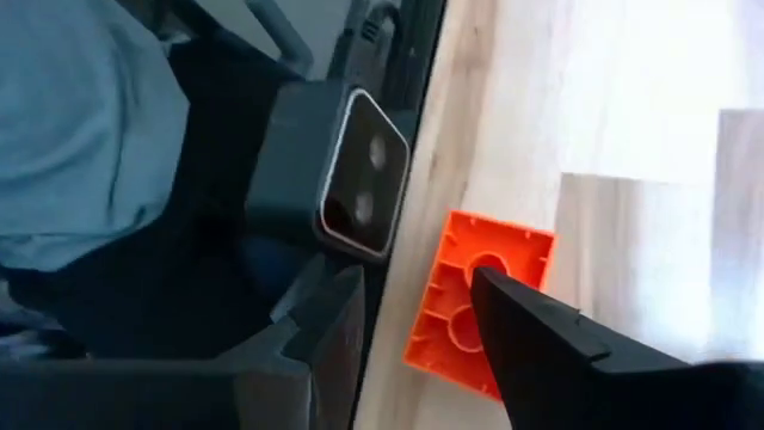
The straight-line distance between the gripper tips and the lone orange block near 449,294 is 0.9 cm.
